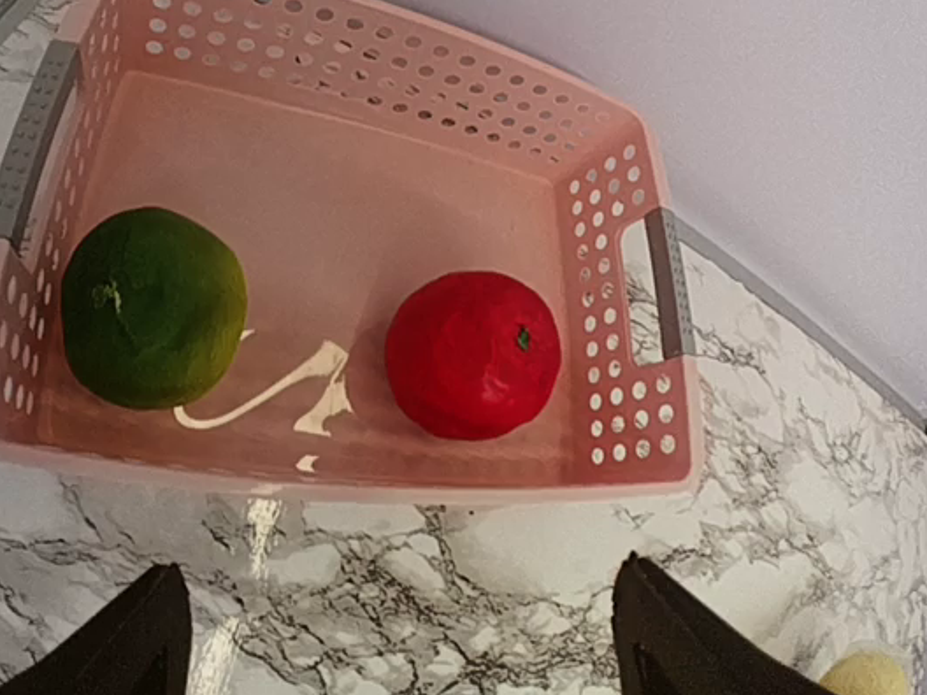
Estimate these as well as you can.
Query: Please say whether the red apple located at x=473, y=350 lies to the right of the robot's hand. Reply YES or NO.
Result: YES.
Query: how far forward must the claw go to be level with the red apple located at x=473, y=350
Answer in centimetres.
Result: Approximately 13.6 cm.
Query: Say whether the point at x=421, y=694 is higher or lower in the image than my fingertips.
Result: Lower.
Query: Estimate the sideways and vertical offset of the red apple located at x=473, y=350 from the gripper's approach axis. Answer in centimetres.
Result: Right by 2.9 cm, down by 2.7 cm.
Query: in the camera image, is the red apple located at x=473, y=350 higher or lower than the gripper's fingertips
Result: Higher.
